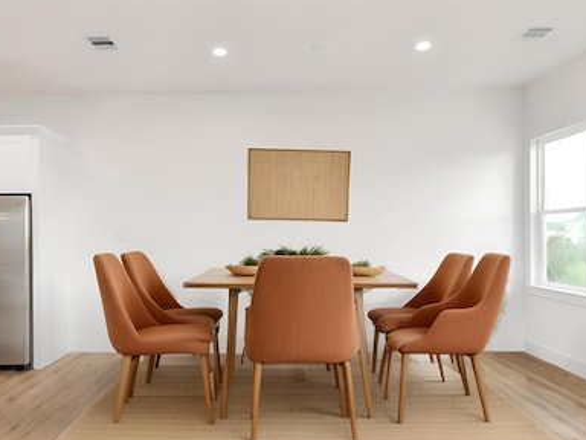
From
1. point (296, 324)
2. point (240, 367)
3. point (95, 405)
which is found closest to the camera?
point (296, 324)

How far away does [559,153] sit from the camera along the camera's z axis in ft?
15.5

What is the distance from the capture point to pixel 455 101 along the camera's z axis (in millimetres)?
5090

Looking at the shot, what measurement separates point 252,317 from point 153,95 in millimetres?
3123

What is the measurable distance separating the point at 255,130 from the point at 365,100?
1116 millimetres

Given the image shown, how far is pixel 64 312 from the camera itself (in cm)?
464

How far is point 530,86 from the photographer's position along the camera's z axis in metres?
4.97

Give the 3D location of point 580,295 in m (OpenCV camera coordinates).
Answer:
(2.28, 0.61, 4.19)

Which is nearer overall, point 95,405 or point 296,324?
point 296,324

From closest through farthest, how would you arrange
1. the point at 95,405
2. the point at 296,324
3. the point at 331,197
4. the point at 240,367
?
1. the point at 296,324
2. the point at 95,405
3. the point at 240,367
4. the point at 331,197

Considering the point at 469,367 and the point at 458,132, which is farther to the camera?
the point at 458,132

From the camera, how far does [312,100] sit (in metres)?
5.03

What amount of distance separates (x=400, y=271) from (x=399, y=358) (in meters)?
0.87

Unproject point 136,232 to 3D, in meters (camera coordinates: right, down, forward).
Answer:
(-1.55, 0.13, 4.85)

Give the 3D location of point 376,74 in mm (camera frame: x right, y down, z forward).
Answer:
(707, -1262, 4513)

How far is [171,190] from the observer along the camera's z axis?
16.0 feet

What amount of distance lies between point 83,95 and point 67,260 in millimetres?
1630

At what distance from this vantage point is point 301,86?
4.80m

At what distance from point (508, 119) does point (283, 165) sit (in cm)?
223

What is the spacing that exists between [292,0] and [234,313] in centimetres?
192

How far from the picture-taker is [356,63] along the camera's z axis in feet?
13.8

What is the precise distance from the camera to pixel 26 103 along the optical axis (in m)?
4.84

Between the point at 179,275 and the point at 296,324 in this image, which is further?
the point at 179,275
